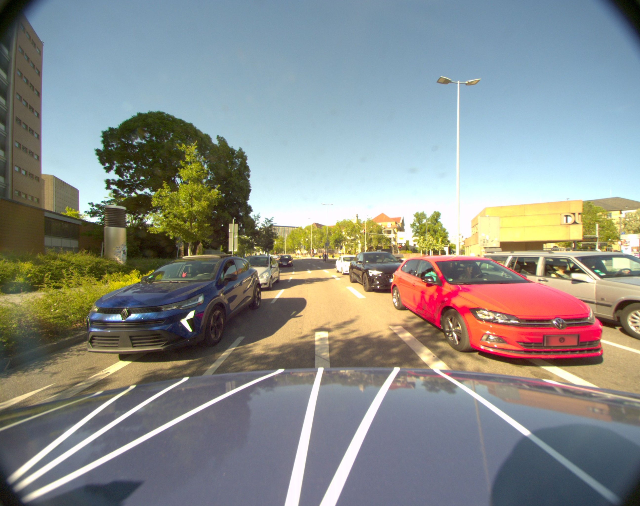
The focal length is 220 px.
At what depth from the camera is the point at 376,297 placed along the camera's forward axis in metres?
8.45

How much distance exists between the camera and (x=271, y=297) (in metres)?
8.97

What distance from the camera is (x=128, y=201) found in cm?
2906

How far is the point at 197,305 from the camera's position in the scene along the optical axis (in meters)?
3.57

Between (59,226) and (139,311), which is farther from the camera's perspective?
(59,226)

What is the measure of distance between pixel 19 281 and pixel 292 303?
35.0 ft

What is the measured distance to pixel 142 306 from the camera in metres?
3.33

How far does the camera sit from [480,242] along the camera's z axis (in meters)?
11.6

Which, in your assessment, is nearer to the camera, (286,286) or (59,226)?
(286,286)

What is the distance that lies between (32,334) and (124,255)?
37.7 ft

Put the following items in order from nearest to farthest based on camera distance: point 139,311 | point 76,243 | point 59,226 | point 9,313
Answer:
1. point 139,311
2. point 9,313
3. point 59,226
4. point 76,243

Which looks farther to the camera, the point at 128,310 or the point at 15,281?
the point at 15,281

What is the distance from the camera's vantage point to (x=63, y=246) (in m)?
20.3

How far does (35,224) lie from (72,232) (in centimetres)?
579

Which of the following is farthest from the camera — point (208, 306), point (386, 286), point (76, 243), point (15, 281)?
point (76, 243)

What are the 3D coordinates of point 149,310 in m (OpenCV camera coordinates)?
(-2.46, 0.79, 3.21)

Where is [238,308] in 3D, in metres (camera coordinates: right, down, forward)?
(-1.85, 1.19, 5.01)

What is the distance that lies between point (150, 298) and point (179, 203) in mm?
6976

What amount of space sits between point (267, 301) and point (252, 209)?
89.4 feet

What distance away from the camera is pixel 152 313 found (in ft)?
10.5

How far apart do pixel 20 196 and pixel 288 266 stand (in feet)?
138

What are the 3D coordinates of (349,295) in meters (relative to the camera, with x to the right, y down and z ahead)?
(1.12, 1.60, 9.06)

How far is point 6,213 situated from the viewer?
14.3 meters
